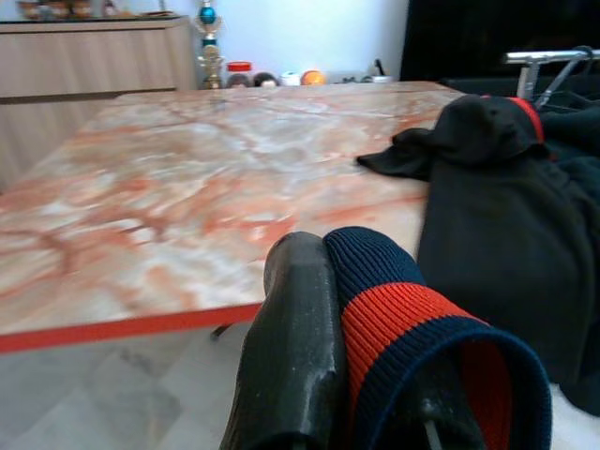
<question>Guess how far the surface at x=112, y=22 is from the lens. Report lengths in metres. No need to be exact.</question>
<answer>~0.94 m</answer>
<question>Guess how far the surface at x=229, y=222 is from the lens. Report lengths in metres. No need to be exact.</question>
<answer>~0.38 m</answer>
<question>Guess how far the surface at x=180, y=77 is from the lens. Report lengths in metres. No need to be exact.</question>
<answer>~1.05 m</answer>
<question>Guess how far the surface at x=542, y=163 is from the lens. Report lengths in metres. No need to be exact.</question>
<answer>~0.38 m</answer>
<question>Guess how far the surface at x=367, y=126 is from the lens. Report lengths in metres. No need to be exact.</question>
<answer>~0.68 m</answer>
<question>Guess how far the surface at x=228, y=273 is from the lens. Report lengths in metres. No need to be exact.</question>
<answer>~0.31 m</answer>
